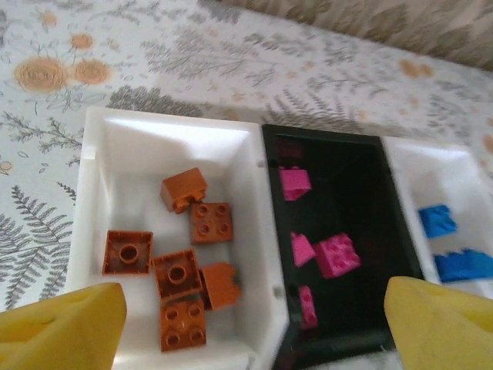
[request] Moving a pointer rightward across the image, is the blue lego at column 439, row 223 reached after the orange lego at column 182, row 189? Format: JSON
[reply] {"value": "yes"}
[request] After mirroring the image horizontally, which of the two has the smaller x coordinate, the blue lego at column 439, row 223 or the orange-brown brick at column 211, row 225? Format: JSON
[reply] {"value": "the blue lego"}
